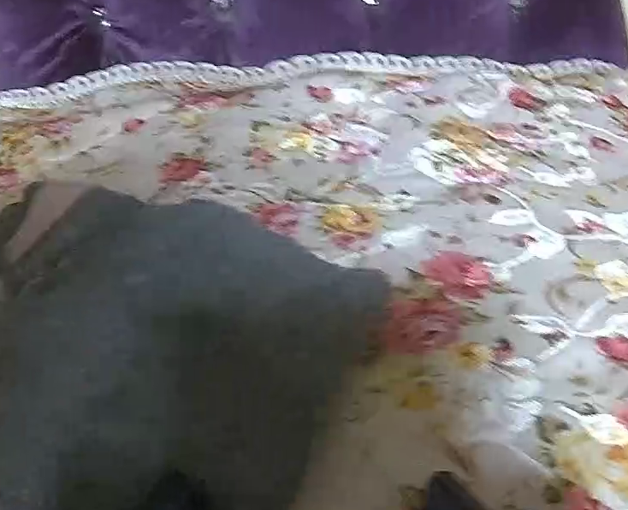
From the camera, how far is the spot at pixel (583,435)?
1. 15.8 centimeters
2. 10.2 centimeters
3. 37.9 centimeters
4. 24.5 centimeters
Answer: 1.
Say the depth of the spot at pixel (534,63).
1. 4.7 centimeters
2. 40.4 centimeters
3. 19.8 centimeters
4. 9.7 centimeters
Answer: 2.
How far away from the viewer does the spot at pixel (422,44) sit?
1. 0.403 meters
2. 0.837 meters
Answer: 1.
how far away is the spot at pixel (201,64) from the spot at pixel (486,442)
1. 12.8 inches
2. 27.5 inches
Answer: 1.
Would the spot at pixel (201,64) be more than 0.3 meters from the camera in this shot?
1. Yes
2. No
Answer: 1.
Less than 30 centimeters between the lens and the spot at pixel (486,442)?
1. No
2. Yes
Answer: 2.
